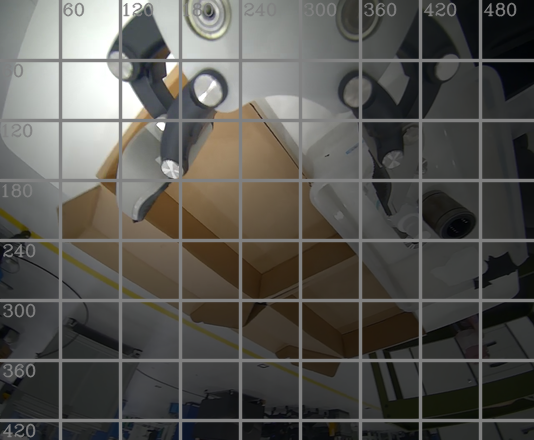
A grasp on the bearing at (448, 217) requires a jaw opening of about 51 millimeters.
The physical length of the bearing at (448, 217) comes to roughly 83 millimeters.
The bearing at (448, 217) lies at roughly 266 millimeters from the camera.
